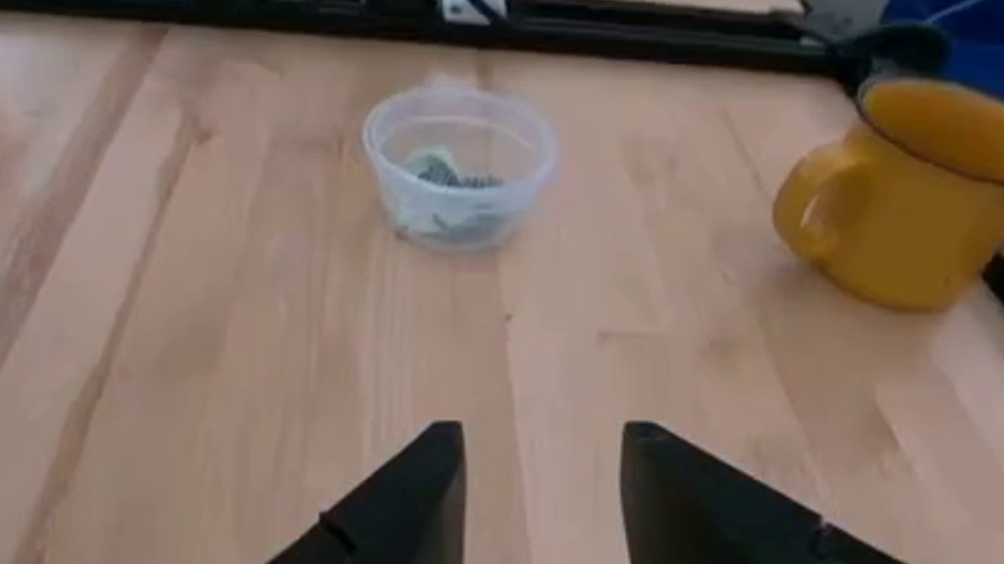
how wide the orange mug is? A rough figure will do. 5 in
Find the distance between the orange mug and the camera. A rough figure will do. 16 in
